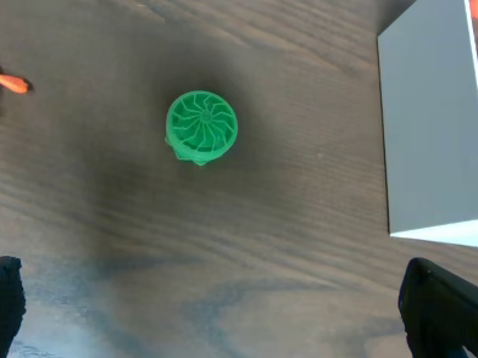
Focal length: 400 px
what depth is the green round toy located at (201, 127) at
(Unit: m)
around 0.280 m
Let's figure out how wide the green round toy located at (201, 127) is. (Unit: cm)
around 5.1 cm
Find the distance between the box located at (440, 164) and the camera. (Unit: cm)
around 26.7 cm
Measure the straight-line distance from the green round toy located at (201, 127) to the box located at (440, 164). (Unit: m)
around 0.165 m
